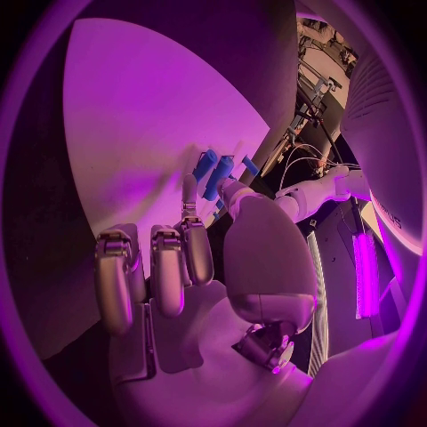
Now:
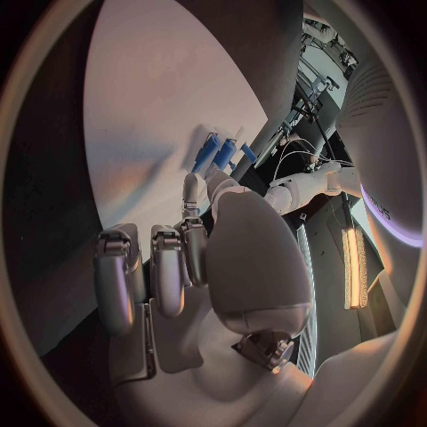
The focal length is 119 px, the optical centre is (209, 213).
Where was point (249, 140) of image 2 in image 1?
[251, 152]
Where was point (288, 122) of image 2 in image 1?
[293, 128]
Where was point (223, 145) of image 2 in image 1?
[219, 163]
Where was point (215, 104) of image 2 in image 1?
[206, 122]
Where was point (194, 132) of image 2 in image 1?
[186, 153]
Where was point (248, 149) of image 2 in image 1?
[250, 162]
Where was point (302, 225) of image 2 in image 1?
[313, 232]
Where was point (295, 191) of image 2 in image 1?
[302, 200]
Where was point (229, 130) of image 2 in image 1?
[225, 146]
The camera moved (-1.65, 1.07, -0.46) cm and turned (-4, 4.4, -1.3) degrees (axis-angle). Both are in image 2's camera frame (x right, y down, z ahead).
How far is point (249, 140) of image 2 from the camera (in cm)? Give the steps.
Same point in image 1: (251, 152)
Lens distortion: too large to triangulate
Estimated depth ≈ 28.1 cm
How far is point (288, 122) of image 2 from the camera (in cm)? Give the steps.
Same point in image 1: (293, 128)
Lens distortion: too large to triangulate
Estimated depth ≈ 93.3 cm
